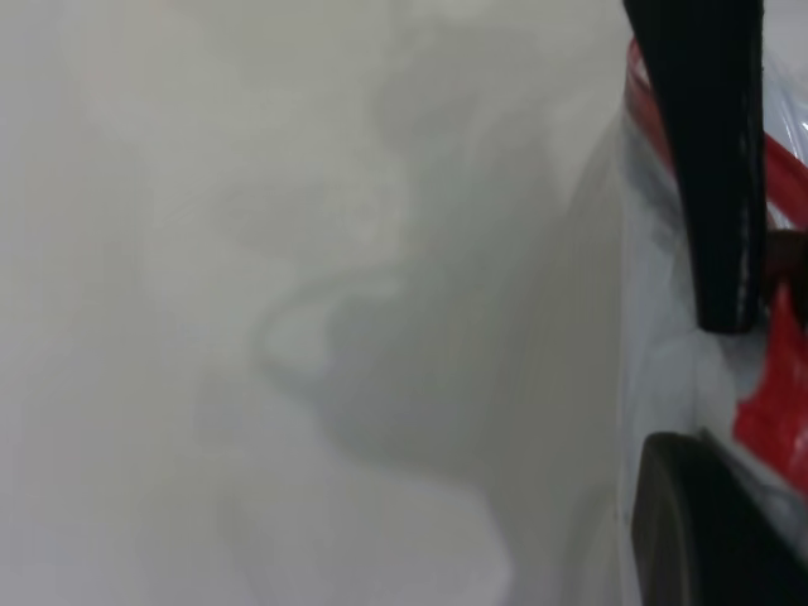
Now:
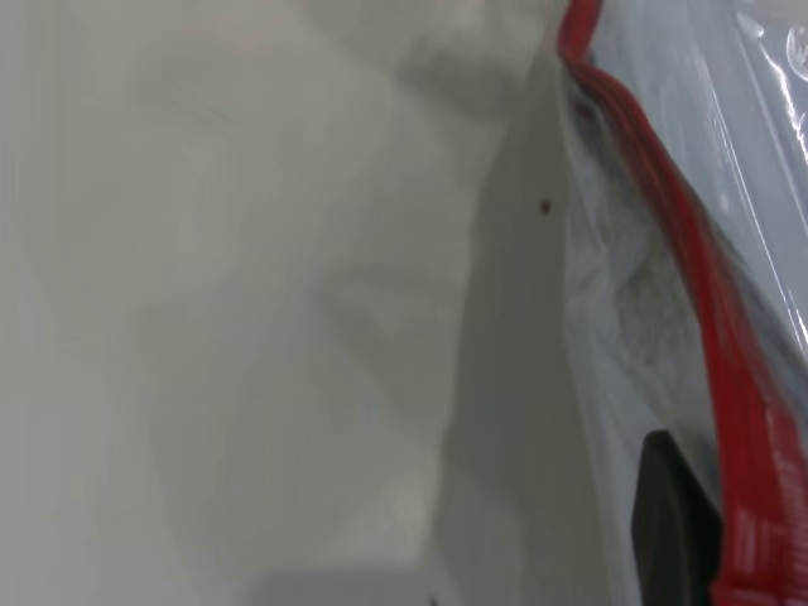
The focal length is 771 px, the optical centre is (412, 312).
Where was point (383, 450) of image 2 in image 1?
out of view
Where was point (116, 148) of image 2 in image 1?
[186, 502]
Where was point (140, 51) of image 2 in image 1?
[204, 394]
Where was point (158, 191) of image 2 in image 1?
[228, 545]
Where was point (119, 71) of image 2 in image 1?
[184, 418]
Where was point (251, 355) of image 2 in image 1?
out of view
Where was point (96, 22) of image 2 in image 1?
[160, 370]
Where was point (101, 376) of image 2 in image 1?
out of view
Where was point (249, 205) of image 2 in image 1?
[318, 548]
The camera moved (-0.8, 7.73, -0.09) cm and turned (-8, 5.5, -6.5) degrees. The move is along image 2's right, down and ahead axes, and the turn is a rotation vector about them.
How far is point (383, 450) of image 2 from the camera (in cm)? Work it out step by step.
In image 1: out of view, so can't triangulate
Depth by eye: about 25.1 cm
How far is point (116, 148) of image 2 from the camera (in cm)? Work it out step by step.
In image 1: (186, 502)
Lens distortion: small
Without the rotation = (186, 502) rotated by (8, -5.5, 6.5) degrees = (95, 365)
Disparity in y = 365 - 148 = 217 px
Pixels from centre = 365 - 312 = 53 px
Depth = (focal length * move down - pixels from centre * move ahead) / disparity = (771 * 7.73 - 53 * (-0.09)) / 217 = (5959.83 - (-4.77)) / 217 = 5964.6 / 217 = 27.5 cm
